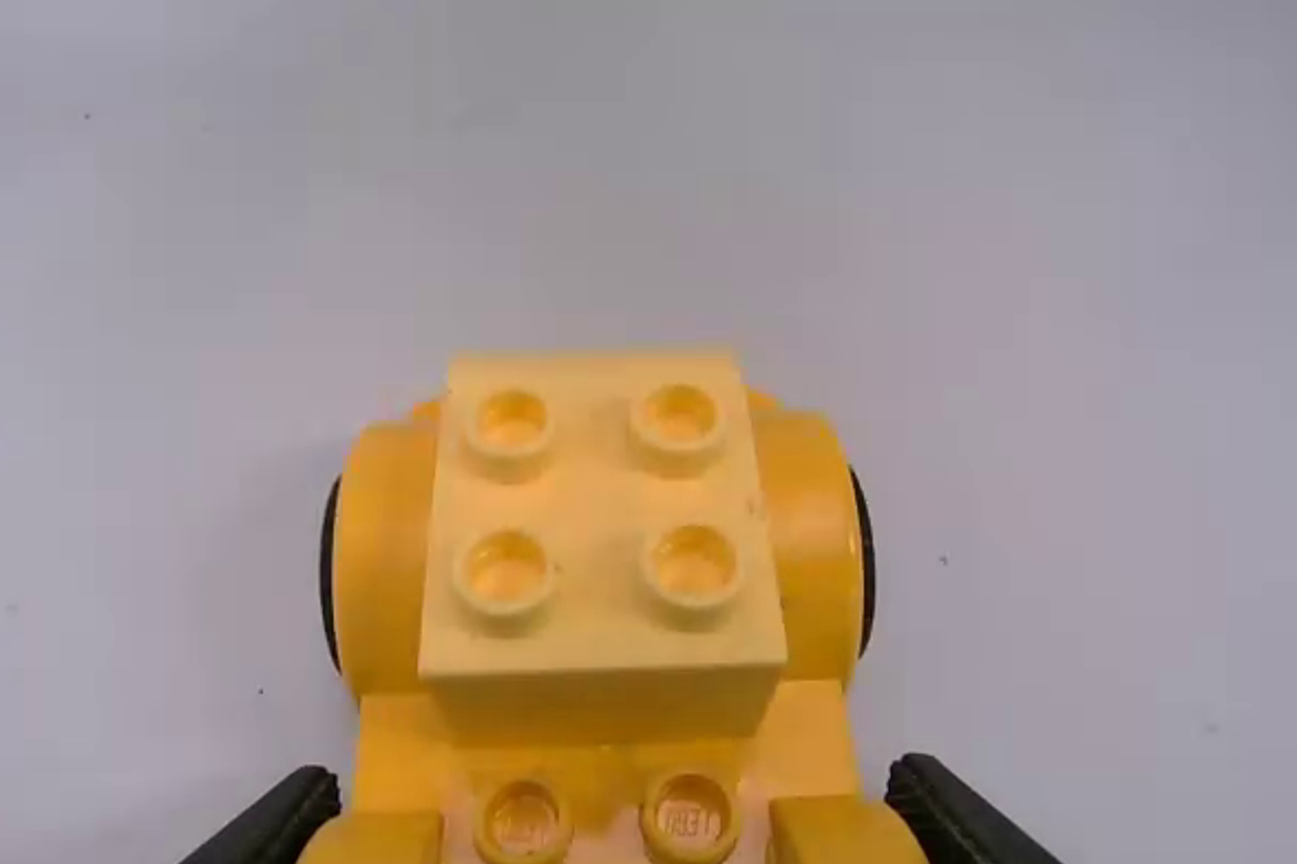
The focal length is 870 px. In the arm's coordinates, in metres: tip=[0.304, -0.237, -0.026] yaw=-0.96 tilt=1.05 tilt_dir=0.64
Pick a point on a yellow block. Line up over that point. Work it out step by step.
Yellow block: at (602, 606)
Going straight down, the gripper lands at: (613, 812)
Gap right in the image ≈ 0.001 m
Gap up in the image ≈ 0.010 m
Image right, in the arm's axes = (cos(yaw), sin(yaw)) = (cos(-0.96), sin(-0.96)) = (0.574, -0.819)
Image up, in the arm's axes = (-sin(yaw), cos(yaw)) = (0.819, 0.574)
Move = gap right * image right + gap up * image up = 0.001 * (0.574, -0.819) + 0.010 * (0.819, 0.574) = (0.009, 0.005) m
Target = tip + move = (0.304, -0.237) + (0.009, 0.005) = (0.313, -0.232) m
Length of the move = sqrt(0.009^2 + 0.005^2) = 0.010 m
Lined up to begin with (within 0.02 m)? 0.010 < 0.02, so yes
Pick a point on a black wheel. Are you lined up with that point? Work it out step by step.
Black wheel: at (328, 602)
Going straight down, the gripper lands at: (613, 812)
Gap right in the image ≈ -0.031 m
Gap up in the image ≈ 0.020 m
Image right, in the arm's axes = (cos(yaw), sin(yaw)) = (cos(-0.96), sin(-0.96)) = (0.574, -0.819)
Image up, in the arm's axes = (-sin(yaw), cos(yaw)) = (0.819, 0.574)
Move = gap right * image right + gap up * image up = -0.031 * (0.574, -0.819) + 0.020 * (0.819, 0.574) = (-0.001, 0.037) m
Target = tip + move = (0.304, -0.237) + (-0.001, 0.037) = (0.303, -0.200) m
Length of the move = sqrt((-0.001)^2 + 0.037^2) = 0.037 m
Lined up (within 0.02 m)? 0.037 >= 0.02, so no
